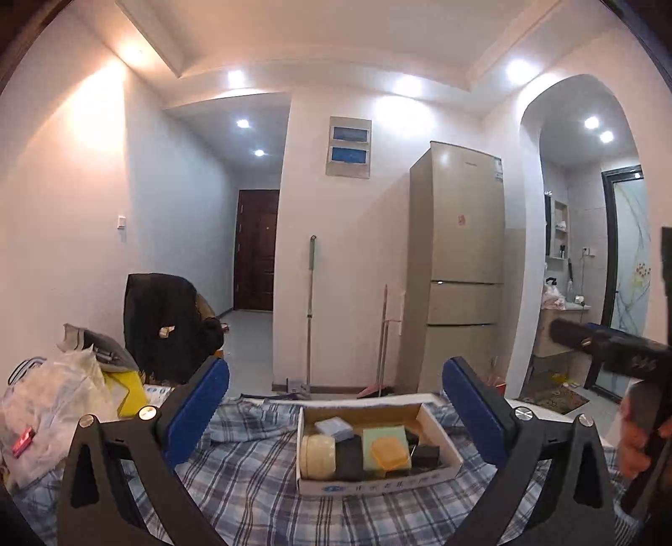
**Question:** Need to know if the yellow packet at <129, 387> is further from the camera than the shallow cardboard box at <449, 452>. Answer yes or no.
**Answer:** Yes

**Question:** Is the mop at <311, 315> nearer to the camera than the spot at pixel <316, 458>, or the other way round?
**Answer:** The spot at pixel <316, 458>

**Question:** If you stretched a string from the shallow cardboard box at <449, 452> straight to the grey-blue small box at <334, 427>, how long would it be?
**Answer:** 19.9cm

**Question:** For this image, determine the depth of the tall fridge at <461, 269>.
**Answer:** 134.3cm

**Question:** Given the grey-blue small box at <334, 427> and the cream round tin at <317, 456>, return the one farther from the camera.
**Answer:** The grey-blue small box

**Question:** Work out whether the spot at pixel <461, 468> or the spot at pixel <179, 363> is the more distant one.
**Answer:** The spot at pixel <179, 363>

